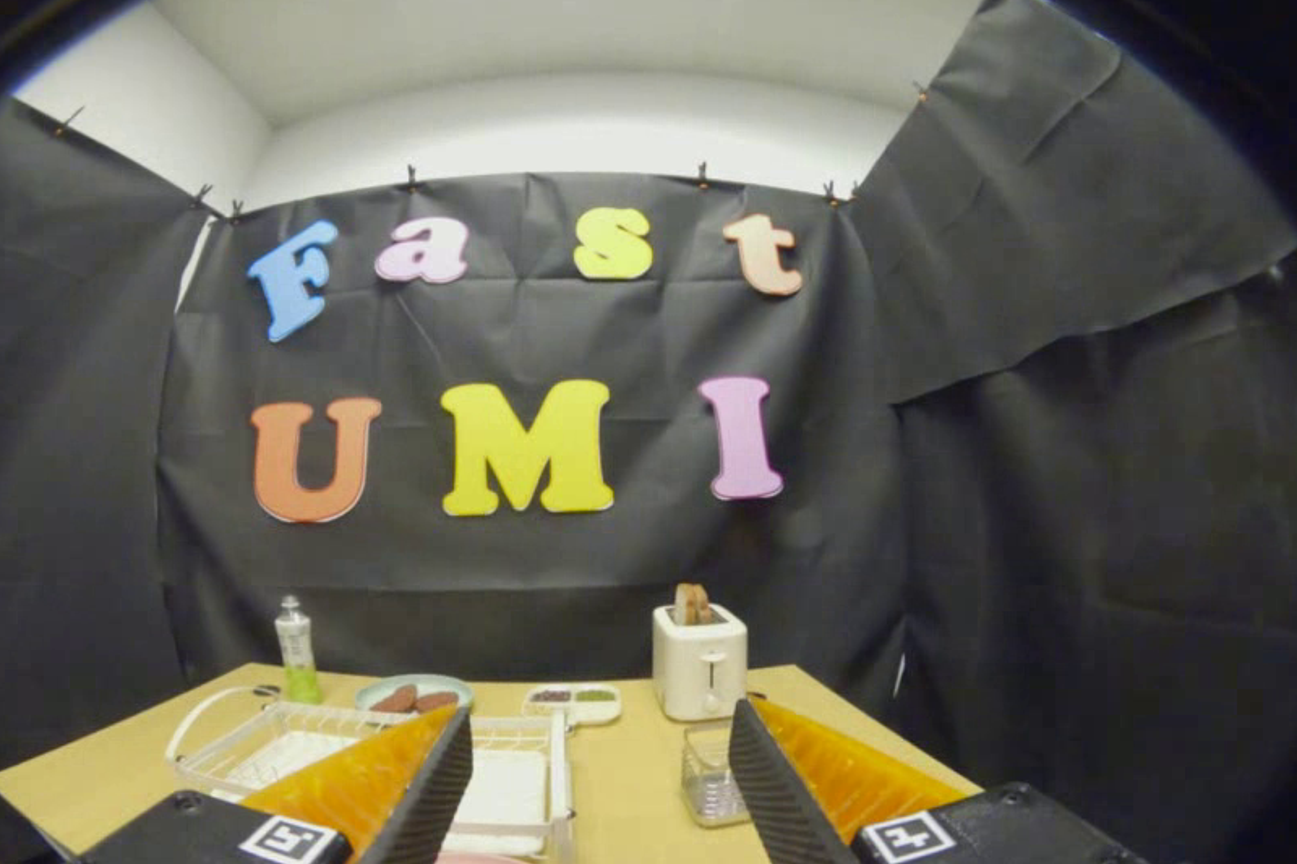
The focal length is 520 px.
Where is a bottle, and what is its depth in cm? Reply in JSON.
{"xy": [297, 634], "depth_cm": 75.0}
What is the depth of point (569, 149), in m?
1.178
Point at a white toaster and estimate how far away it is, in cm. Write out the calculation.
Pixel: (699, 650)
Endpoints: (653, 663), (746, 661)
Span in pixels = sqrt((746 - 653)^2 + (663 - 661)^2) = 93 px
Physical span: about 14.1 cm
Depth = focal length * physical span / span in pixels = 520 * 14.1 / 93 = 78.8 cm
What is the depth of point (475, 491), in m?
1.075
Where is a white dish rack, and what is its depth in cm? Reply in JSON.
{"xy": [505, 832], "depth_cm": 35.2}
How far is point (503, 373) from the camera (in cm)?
109.3
